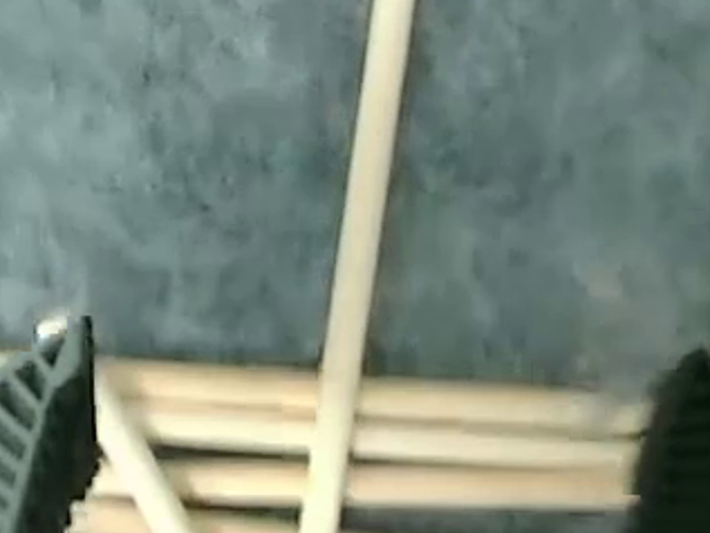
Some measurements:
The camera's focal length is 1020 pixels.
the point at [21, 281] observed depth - 13.8 cm
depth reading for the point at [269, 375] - 14.6 cm
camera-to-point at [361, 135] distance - 13.9 cm
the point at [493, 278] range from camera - 15.1 cm
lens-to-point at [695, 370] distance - 12.4 cm
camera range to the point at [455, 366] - 15.4 cm
